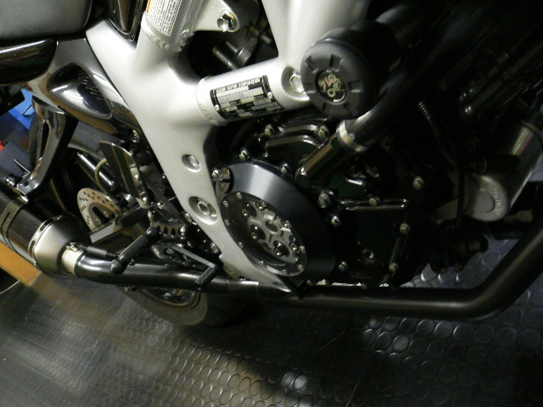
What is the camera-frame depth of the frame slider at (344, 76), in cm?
38.1
